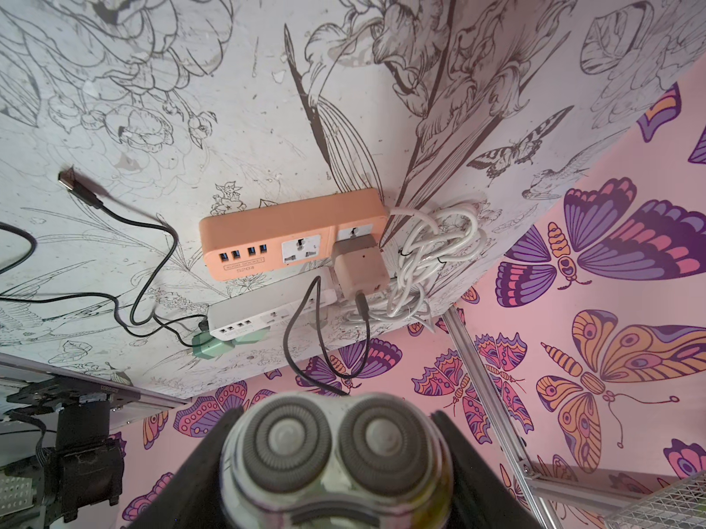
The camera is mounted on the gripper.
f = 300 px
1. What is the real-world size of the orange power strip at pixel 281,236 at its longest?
Around 15.4cm
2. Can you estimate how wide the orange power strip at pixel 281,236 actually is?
Around 5.5cm
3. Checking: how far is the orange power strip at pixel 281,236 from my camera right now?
Around 24.0cm
